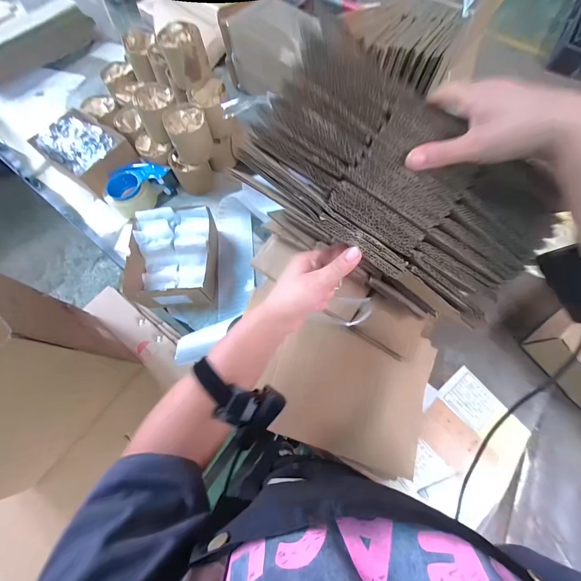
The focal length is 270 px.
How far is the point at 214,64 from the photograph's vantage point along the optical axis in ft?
2.936

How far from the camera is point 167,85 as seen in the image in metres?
0.646

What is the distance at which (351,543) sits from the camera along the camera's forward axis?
183 millimetres

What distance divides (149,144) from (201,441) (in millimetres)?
693

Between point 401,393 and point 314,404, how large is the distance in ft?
0.463

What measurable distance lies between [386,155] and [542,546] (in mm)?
659

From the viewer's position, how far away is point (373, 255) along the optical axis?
0.955ft

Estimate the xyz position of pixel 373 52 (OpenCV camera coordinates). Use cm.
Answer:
(14.3, -40.6, 46.7)

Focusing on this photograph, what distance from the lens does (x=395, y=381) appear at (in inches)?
17.31

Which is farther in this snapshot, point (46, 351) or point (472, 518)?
point (46, 351)

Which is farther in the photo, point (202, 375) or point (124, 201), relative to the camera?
point (124, 201)

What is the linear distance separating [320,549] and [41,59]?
4.637 ft

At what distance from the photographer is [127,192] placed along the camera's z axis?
668 mm

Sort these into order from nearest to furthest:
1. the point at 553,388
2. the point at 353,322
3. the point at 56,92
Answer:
the point at 353,322, the point at 553,388, the point at 56,92

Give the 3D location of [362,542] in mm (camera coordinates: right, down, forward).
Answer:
(49, 171, 185)

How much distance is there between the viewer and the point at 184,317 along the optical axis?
0.587m

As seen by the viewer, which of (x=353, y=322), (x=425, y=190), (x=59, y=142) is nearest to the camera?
(x=425, y=190)

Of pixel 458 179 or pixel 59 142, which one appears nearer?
pixel 458 179

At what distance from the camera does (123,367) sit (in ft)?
2.324

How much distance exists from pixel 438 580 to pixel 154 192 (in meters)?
0.795

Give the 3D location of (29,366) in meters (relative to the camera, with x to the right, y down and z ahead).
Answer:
(-0.487, 0.141, 0.509)

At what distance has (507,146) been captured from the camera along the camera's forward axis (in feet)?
0.731

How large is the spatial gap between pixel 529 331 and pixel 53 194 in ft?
3.720
